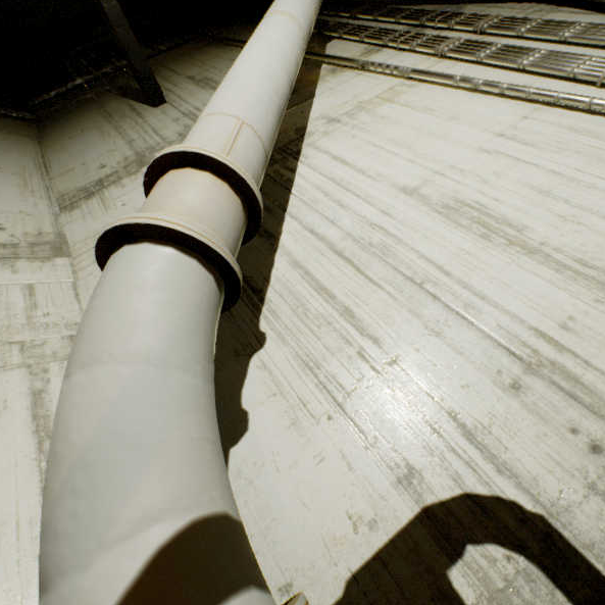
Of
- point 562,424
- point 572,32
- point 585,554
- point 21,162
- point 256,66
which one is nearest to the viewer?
point 585,554

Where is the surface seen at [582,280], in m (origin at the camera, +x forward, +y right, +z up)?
(2.22, 1.91, 0.15)

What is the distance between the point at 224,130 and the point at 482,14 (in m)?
5.92

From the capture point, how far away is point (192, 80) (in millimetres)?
6583

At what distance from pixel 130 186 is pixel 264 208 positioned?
217cm

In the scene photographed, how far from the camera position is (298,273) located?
278 centimetres

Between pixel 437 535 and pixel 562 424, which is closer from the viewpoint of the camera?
pixel 437 535

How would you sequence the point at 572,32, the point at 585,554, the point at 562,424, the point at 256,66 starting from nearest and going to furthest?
the point at 585,554 < the point at 562,424 < the point at 256,66 < the point at 572,32

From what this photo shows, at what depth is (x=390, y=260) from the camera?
8.75 ft

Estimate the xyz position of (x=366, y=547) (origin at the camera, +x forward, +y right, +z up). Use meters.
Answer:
(1.59, 0.31, -1.20)

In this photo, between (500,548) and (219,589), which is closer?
(219,589)

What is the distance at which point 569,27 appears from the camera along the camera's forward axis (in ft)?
14.2

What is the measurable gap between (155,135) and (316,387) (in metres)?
5.10

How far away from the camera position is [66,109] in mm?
7057

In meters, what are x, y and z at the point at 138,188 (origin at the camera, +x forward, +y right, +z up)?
(4.28, -2.14, 1.49)

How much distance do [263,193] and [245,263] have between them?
1068 millimetres

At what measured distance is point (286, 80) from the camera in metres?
2.59

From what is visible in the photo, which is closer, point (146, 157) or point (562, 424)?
point (562, 424)

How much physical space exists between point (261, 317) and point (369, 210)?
4.83 ft

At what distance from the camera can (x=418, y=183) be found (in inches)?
126

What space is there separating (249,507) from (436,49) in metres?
6.12

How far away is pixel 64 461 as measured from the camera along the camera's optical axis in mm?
859

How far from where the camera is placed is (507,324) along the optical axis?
2129 mm
